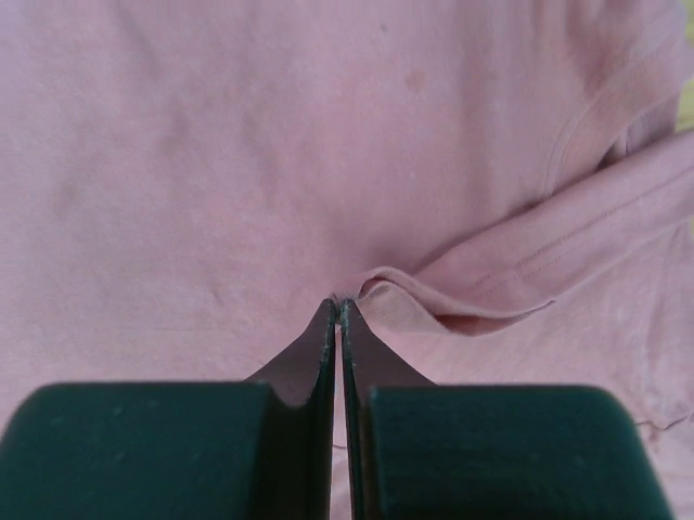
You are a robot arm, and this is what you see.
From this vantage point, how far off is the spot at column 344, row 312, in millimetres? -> Close to 140 mm.
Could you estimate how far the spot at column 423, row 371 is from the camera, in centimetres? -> Somewhere near 20.5 cm.
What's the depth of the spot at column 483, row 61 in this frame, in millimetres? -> Roughly 177 mm.
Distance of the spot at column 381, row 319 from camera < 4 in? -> no
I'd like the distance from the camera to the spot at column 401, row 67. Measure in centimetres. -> 17.6 cm.
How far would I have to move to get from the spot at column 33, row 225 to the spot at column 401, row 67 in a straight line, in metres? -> Estimated: 0.174 m.
